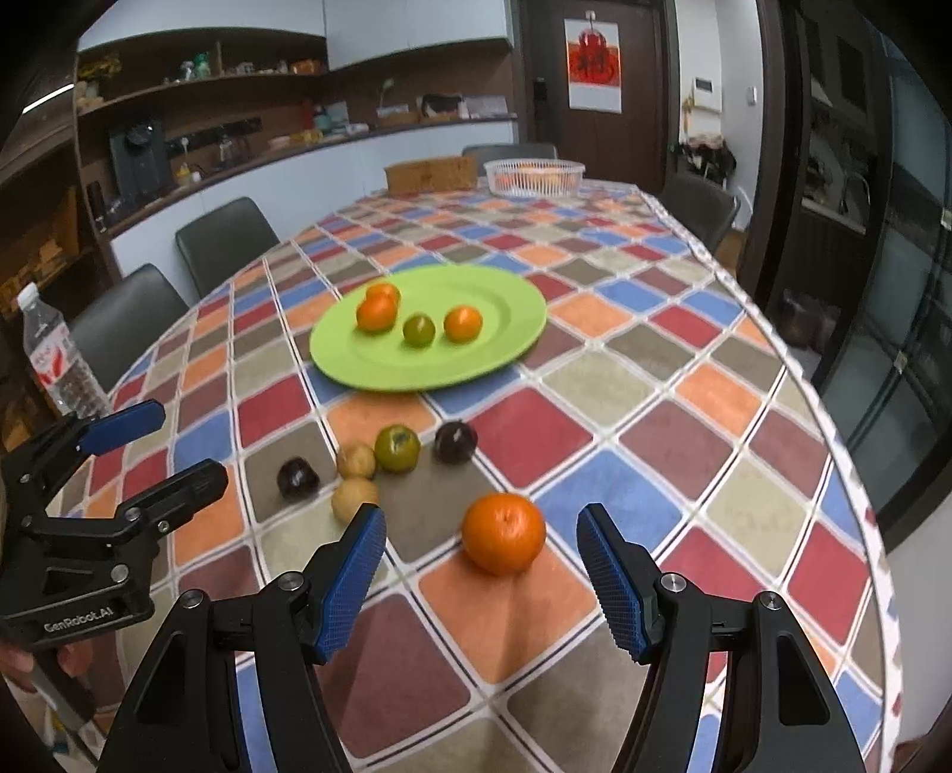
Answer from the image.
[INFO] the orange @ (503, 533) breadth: 4.0 cm
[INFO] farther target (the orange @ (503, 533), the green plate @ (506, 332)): the green plate
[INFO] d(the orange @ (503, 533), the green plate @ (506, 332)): 18.7 cm
